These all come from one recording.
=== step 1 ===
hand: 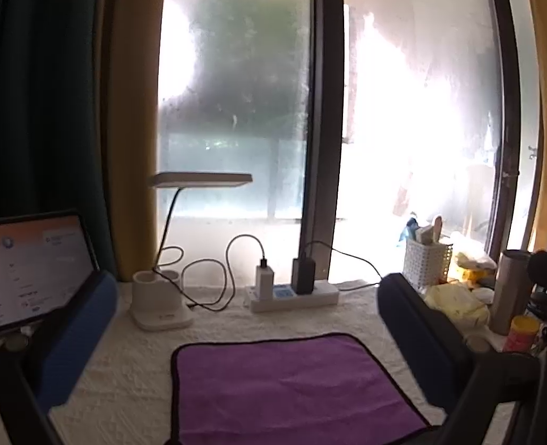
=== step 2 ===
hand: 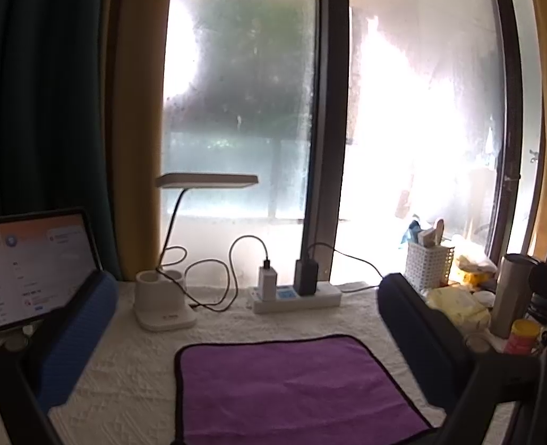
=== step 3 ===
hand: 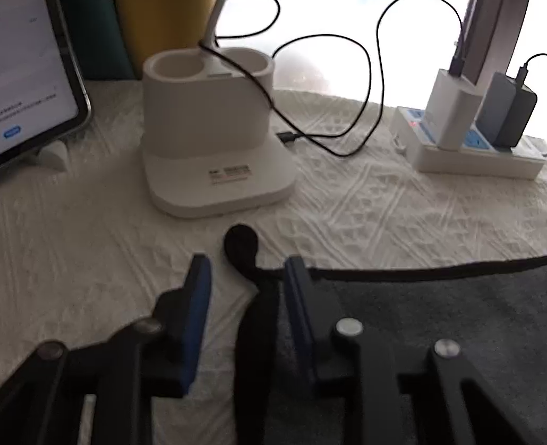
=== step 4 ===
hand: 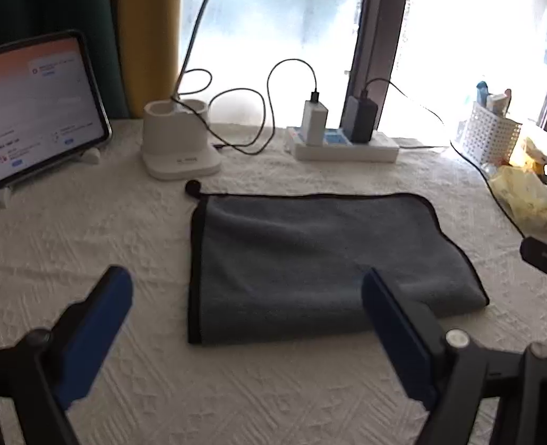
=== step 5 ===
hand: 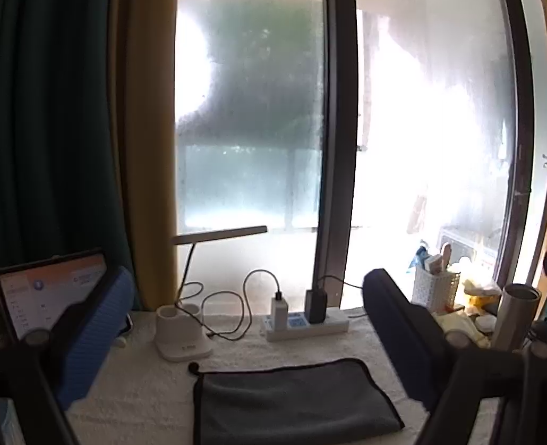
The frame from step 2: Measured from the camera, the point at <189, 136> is seventy-two centimetres away.
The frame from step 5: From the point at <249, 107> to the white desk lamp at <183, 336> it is fifty-four centimetres.
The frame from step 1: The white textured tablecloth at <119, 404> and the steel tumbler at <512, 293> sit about sixty-four centimetres from each other.
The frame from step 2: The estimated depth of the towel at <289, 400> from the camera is thirty-eight centimetres.
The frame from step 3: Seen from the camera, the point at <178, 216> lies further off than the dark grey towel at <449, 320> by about three centimetres.
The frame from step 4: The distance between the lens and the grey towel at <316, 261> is thirty-one centimetres.
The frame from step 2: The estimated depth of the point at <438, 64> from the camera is eighty-five centimetres.
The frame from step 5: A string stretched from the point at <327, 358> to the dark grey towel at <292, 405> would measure sixteen centimetres.
